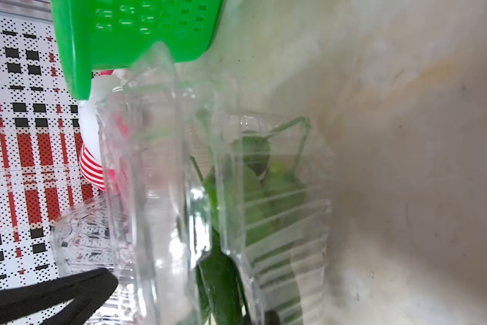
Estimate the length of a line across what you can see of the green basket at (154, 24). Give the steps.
True span: about 10.3 cm
Endpoints: (54, 24), (215, 24)
Span in pixels = 215 - 54 = 161 px
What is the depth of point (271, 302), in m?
0.09
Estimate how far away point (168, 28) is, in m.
0.18
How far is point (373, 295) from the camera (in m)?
0.12
